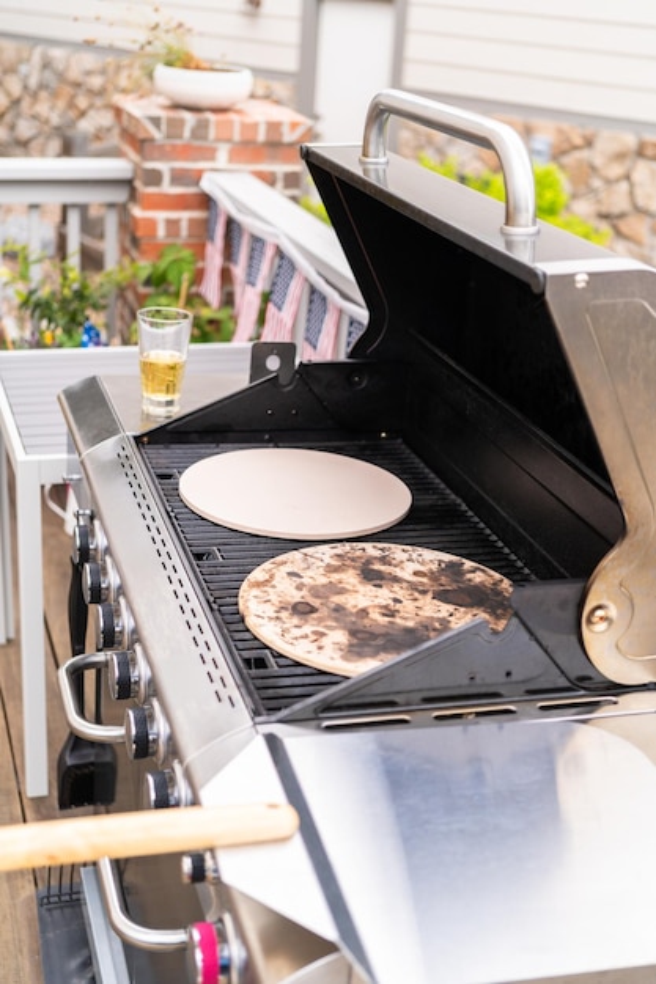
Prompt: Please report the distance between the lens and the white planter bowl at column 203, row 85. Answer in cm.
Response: 466.7 centimetres

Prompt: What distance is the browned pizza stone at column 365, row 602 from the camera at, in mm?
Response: 2449 millimetres

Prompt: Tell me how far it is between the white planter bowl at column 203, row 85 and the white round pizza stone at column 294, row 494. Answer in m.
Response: 2.176 metres

